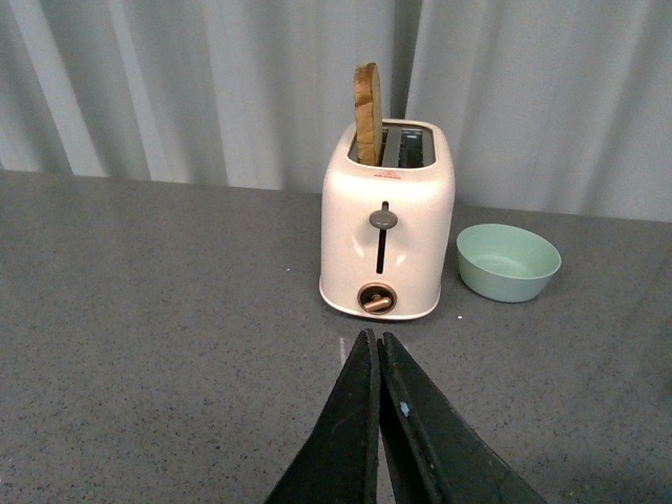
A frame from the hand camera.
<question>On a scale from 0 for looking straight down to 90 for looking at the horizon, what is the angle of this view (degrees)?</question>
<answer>~58 deg</answer>
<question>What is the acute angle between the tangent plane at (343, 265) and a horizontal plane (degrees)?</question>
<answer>~88 deg</answer>
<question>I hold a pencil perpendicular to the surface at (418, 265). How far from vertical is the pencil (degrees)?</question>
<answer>~89 deg</answer>
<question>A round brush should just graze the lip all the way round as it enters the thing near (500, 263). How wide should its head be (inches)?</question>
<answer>~5 inches</answer>
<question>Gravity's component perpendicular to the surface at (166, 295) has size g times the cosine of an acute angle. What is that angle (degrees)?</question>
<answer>~0 deg</answer>
